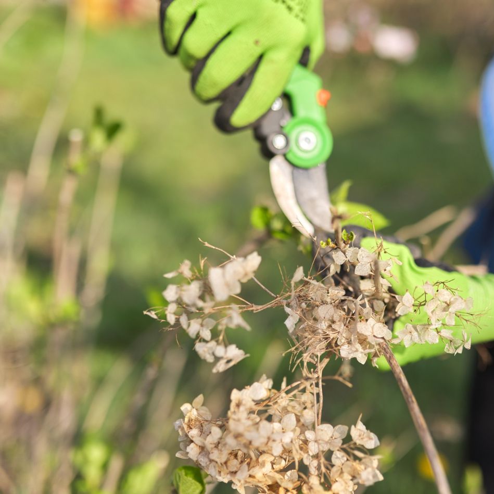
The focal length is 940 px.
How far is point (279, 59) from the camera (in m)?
0.766
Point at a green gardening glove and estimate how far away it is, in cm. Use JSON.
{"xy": [486, 292], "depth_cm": 73.6}
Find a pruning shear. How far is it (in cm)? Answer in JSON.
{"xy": [300, 151], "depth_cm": 76.6}
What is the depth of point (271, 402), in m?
0.622
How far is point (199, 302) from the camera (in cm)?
61.2
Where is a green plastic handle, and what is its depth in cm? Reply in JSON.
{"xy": [306, 121], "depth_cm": 77.2}
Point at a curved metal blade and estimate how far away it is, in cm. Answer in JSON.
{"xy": [288, 194], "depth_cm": 75.6}
